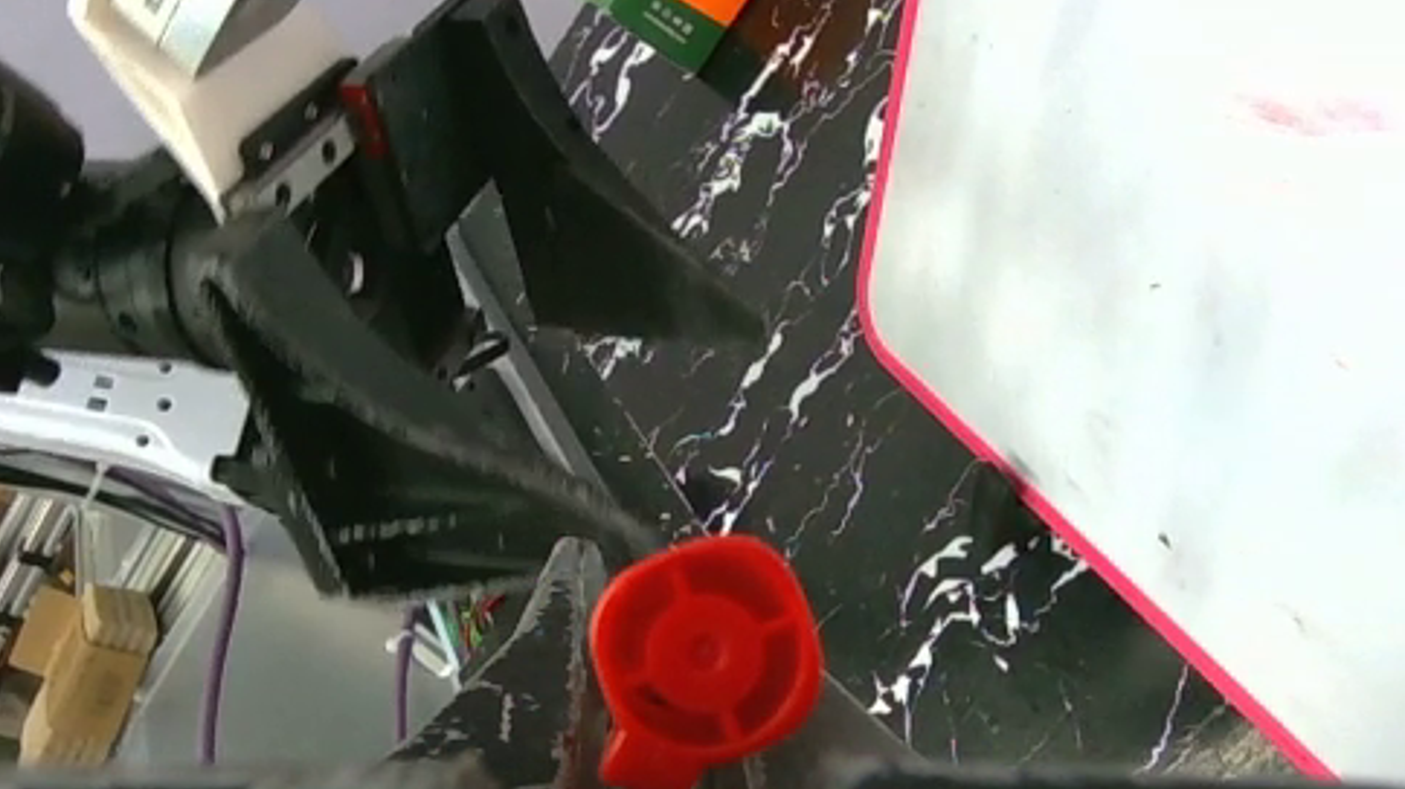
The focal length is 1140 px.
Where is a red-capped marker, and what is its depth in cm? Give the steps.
Position in the image: (703, 630)
Opposite edges: (599, 681), (819, 661)
Size in the image = √((819 - 599)² + (681 - 661)²) = 221 px
Real size ≈ 1.6 cm
Depth = focal length × real size / size in the image = 1140 × 1.6 / 221 = 8.3 cm
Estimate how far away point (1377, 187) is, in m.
0.23
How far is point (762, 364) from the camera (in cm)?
50.4
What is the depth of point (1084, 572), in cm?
36.2
